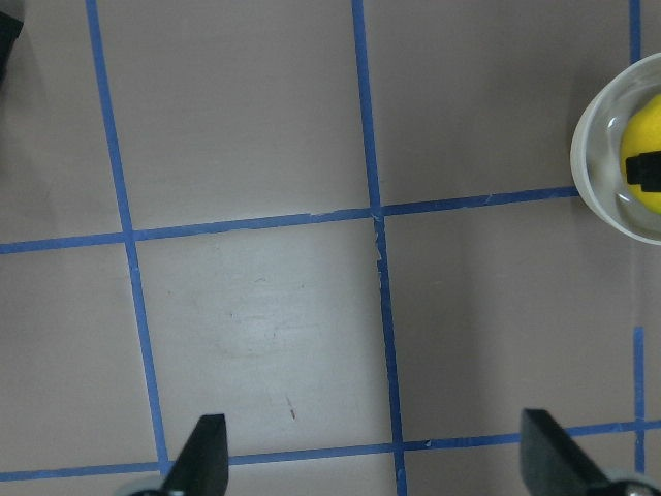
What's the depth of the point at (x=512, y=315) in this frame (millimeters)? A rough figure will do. 464mm or so.
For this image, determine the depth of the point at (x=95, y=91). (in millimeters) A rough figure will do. Somewhere near 444mm.
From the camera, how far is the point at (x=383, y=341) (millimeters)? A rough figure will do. 471mm.
